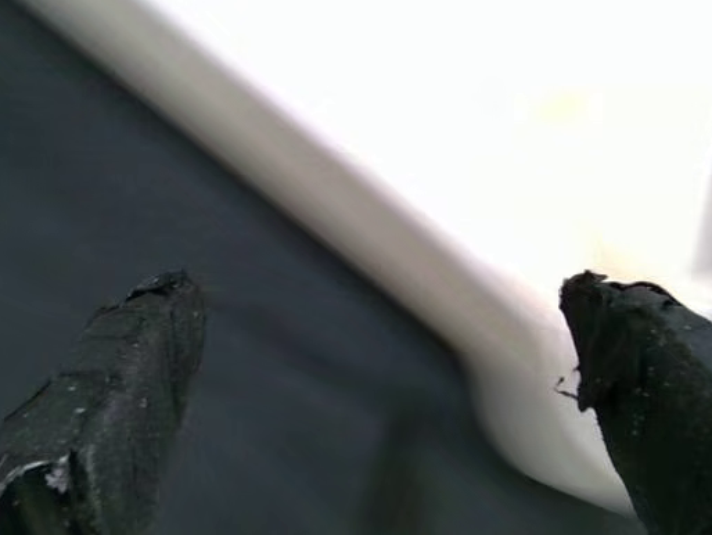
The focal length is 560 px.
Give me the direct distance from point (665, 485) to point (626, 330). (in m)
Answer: 0.020 meters
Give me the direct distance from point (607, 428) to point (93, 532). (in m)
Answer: 0.075 meters
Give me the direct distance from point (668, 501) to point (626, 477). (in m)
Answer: 0.011 meters
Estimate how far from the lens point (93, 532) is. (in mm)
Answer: 63 millimeters
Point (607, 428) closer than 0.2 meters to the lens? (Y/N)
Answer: Y
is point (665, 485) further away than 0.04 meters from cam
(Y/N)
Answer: Y
